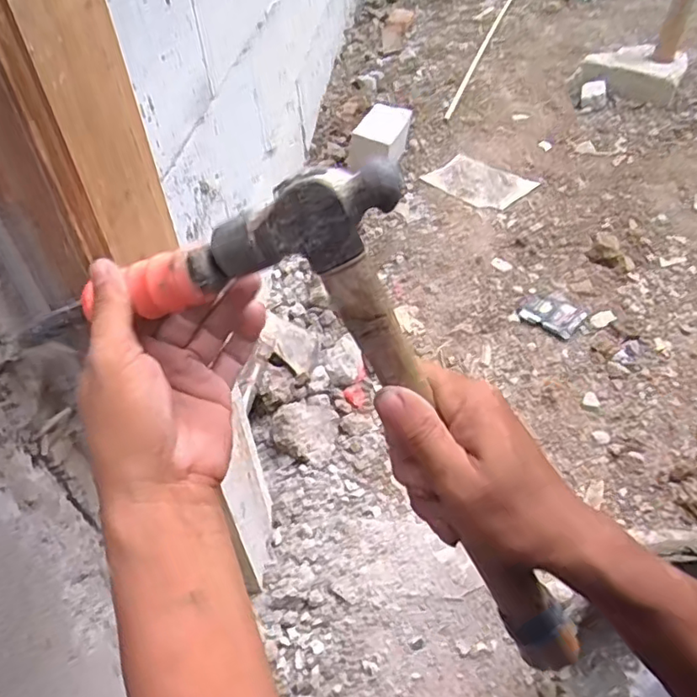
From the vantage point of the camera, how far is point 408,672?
712mm

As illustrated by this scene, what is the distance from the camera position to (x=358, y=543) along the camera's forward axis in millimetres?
813

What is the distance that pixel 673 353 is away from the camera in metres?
1.034

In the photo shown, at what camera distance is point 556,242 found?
1.276 meters

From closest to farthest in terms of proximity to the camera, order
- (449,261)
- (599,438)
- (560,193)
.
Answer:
(599,438) → (449,261) → (560,193)

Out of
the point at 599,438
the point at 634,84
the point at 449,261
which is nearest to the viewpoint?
the point at 599,438

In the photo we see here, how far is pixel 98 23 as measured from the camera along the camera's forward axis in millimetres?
371

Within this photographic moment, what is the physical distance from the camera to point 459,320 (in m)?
1.130

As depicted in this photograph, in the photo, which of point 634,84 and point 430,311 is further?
point 634,84

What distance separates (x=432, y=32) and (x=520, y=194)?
1107 mm

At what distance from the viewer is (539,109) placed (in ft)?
5.463

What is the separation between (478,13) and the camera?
236.6 cm

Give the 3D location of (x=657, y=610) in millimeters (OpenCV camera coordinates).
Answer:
(152, 129, 288)

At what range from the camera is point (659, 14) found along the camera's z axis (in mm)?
2221

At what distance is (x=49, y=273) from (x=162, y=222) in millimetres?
111

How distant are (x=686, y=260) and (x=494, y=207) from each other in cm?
42.5

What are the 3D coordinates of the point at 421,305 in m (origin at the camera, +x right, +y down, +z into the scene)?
(0.143, -0.084, 1.155)

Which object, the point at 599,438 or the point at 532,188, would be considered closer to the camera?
the point at 599,438

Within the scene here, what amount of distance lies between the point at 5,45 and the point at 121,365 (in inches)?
6.70

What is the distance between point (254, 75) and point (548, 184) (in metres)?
0.785

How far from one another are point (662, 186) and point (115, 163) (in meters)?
1.333

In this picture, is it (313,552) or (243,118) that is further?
(243,118)

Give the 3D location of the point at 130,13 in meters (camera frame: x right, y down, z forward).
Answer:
(-0.213, -0.327, 0.573)
